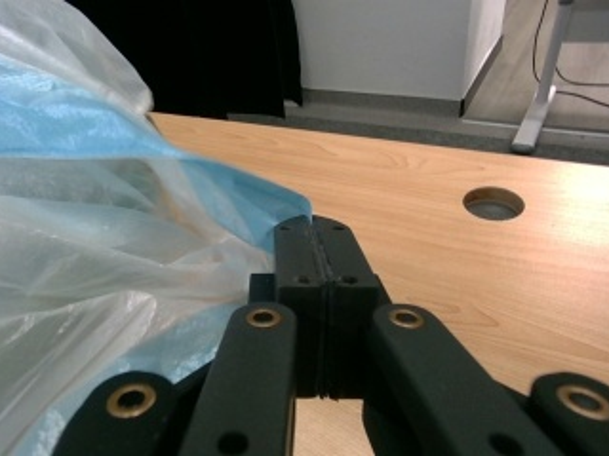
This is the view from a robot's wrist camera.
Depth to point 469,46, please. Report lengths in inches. approximately 63.0 in
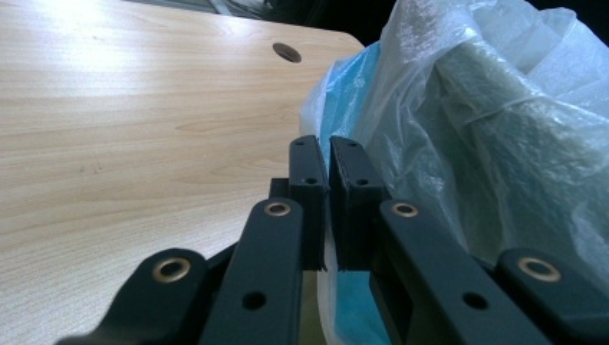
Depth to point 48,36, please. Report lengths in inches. approximately 11.1 in
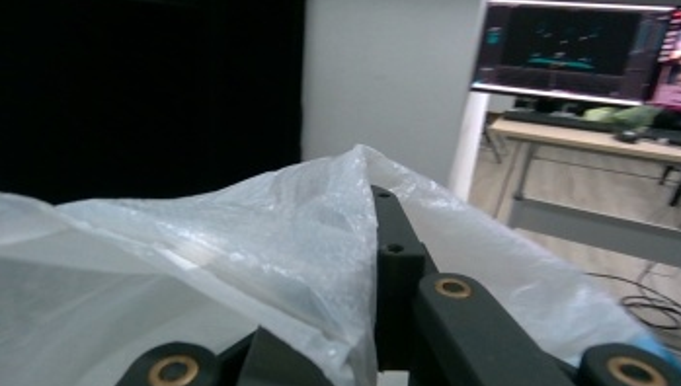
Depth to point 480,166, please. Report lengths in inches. approximately 143.5 in
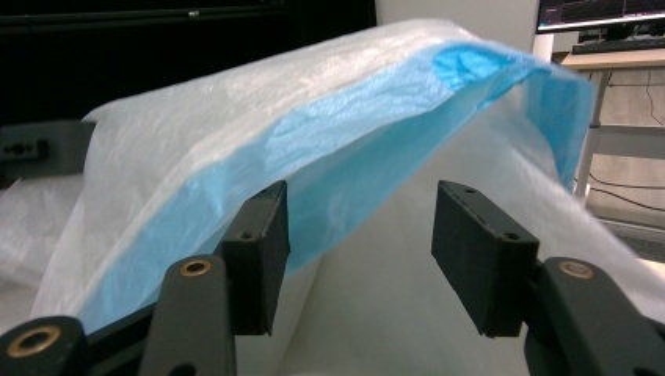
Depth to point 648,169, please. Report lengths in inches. approximately 74.0 in
